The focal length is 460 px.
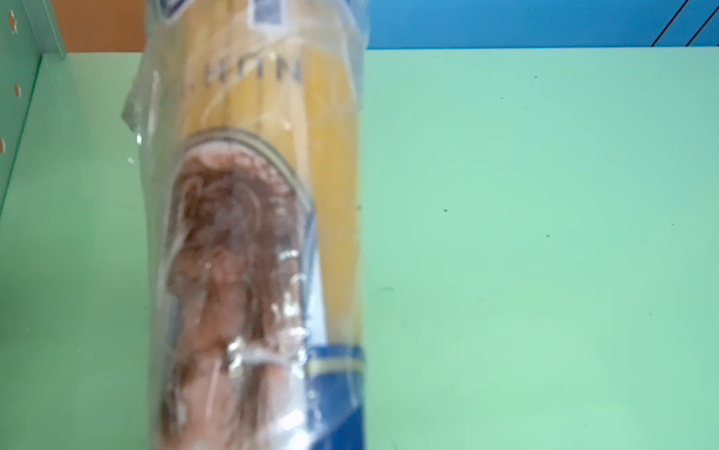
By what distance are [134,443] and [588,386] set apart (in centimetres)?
13.5

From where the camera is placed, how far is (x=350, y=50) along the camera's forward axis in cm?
7.1

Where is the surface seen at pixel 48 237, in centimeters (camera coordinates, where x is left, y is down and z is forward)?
(10.7, 0.4, 13.9)

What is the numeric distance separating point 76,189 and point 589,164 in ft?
0.688

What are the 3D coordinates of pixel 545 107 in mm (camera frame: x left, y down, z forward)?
(-82, -51, 241)

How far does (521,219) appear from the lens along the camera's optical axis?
0.638ft

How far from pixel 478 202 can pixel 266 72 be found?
0.475 ft

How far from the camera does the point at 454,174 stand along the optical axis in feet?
0.659

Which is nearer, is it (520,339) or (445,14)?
(520,339)

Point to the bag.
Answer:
(252, 175)

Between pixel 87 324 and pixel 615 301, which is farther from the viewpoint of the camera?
pixel 615 301

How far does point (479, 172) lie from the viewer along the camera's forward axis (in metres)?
0.205

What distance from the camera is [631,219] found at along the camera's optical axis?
0.207 meters

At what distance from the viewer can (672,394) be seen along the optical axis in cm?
16.4

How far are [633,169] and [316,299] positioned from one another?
20.6 cm

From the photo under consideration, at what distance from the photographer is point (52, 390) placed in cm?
11.3

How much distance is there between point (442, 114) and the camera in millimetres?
222

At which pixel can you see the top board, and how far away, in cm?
(607, 274), 18.7 cm

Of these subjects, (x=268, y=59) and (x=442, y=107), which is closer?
(x=268, y=59)
